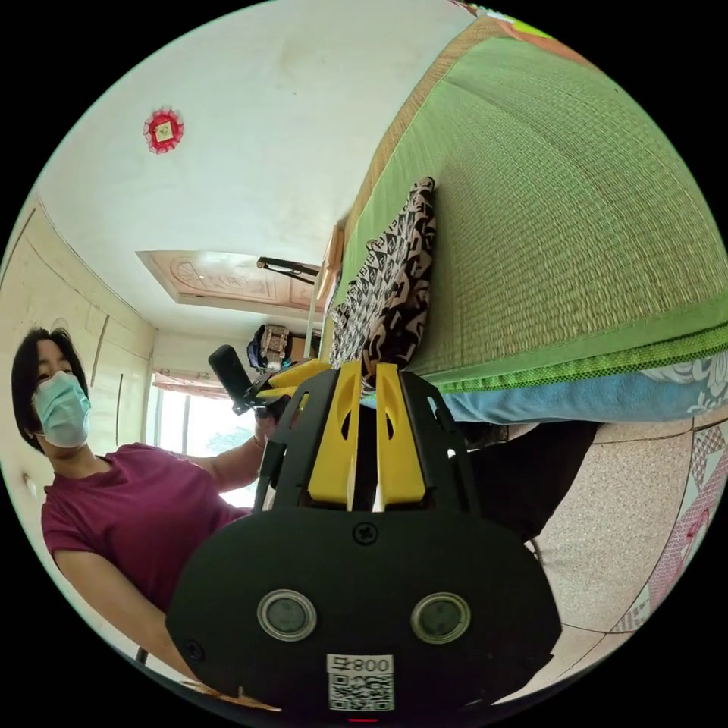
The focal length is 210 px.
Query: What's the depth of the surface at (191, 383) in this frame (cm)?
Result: 314.9 centimetres
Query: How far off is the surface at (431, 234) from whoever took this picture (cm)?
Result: 29.0 centimetres
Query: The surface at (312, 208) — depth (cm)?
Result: 113.5 centimetres
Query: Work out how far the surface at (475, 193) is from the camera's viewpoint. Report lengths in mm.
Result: 212 millimetres
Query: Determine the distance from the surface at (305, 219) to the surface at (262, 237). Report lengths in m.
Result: 0.415 metres
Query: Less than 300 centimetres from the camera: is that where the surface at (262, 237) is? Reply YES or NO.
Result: YES
